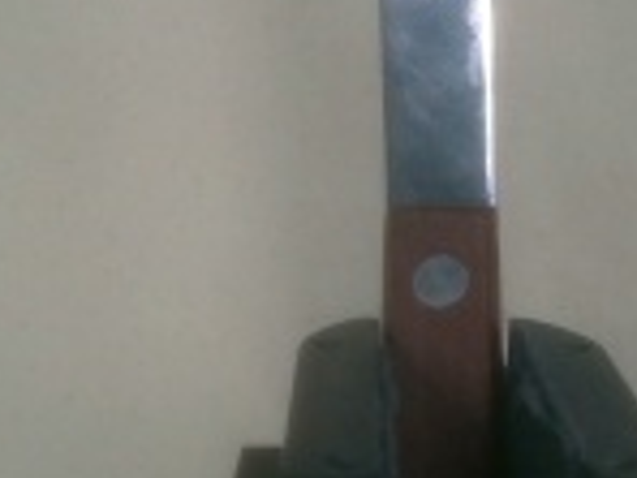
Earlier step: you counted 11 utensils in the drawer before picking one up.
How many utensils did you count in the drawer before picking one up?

11 utensils

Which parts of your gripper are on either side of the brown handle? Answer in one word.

Fingers

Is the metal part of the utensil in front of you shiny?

Yes, the metal part is shiny.

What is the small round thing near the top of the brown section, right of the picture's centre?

A metal rivet

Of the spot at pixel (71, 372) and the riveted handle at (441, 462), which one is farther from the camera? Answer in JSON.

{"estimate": "spot at pixel (71, 372)"}

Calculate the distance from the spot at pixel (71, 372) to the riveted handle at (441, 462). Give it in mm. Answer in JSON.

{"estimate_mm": 81}

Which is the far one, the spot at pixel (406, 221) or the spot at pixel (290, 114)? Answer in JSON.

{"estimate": "spot at pixel (290, 114)"}

